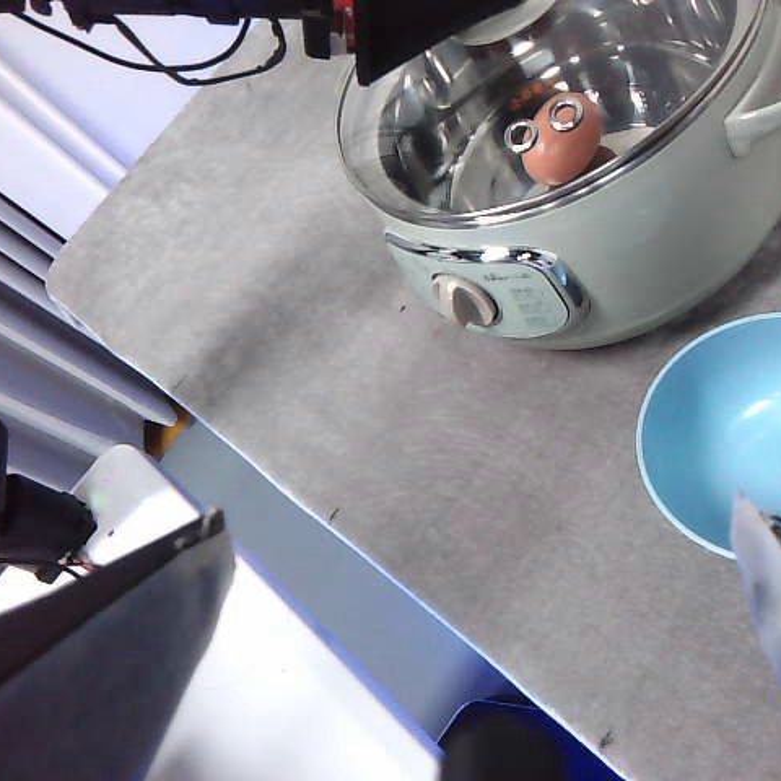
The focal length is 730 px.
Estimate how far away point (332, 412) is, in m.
0.51
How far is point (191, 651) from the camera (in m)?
0.11
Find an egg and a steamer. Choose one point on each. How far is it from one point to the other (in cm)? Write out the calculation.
Egg: at (562, 142), depth ≈ 42.2 cm
Steamer: at (607, 244), depth ≈ 34.8 cm
Offset in the image plane ≈ 7.5 cm
Depth offset = 42.2 − 34.8 = 7.4 cm
Distance = √(offset in the image plane² + depth offset²) = √(7.5² + 7.4²) = 10.5 cm
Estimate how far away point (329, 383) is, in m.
0.53
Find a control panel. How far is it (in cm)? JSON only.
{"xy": [485, 293], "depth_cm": 38.0}
